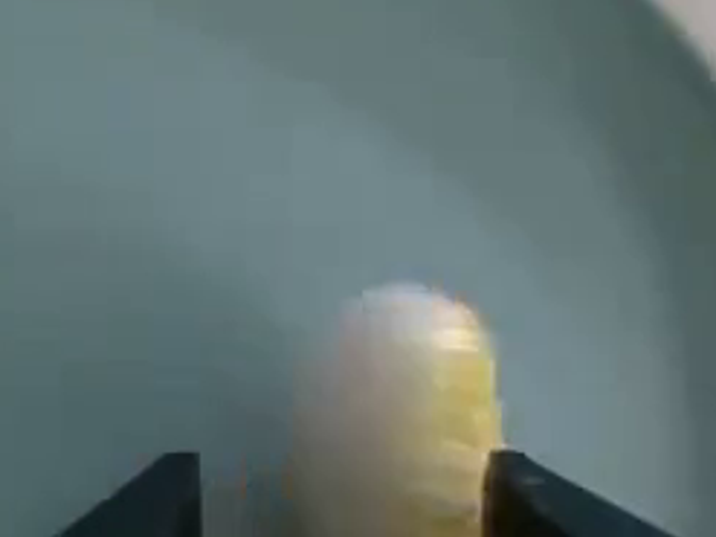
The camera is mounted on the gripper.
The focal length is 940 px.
(1) Estimate how far from the lens the small yellow donut @ (x=398, y=515) is. (in metres) Just the number.
Solution: 0.105
(2) Who's closer to the camera, the surface at (x=398, y=42) or the surface at (x=7, y=79)?
Solution: surface at (x=7, y=79)
(3) How far does the camera sit from the surface at (x=166, y=323), in metres? Just the number.
Solution: 0.134
